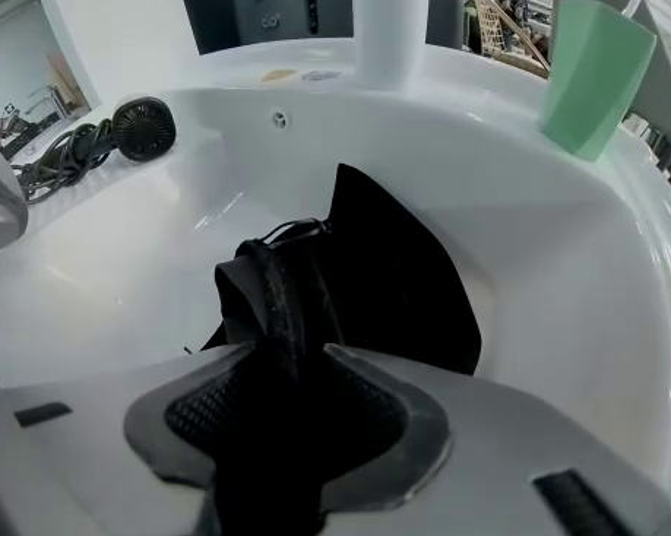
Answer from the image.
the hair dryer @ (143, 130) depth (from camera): 15 cm.
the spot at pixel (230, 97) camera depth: 19 cm.
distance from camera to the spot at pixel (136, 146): 15 cm.
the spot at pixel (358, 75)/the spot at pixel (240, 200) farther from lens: The spot at pixel (240, 200).
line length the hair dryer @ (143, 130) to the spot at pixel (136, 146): 2 cm.
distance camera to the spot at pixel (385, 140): 15 cm.
